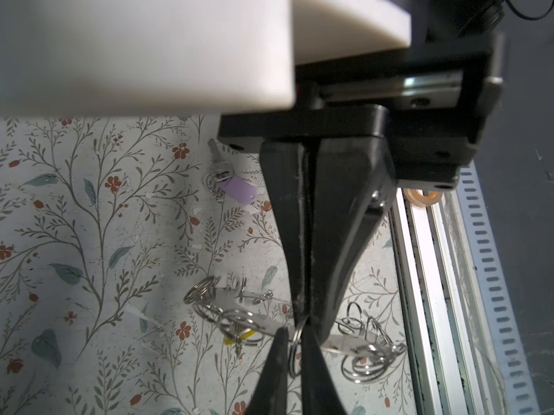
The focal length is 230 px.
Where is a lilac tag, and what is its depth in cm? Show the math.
Location: (239, 189)
Edges: (225, 180), (254, 200)
Apparent size = √((254 − 225)² + (200 − 180)²) = 35 px
True size ≈ 4.0 cm
Depth = focal length × true size / apparent size = 230 × 4.0 / 35 = 26.3 cm
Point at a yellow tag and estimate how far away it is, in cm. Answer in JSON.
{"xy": [243, 336], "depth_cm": 23.6}
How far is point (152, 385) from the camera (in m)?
0.21
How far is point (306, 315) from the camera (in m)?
0.10
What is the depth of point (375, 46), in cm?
7.0
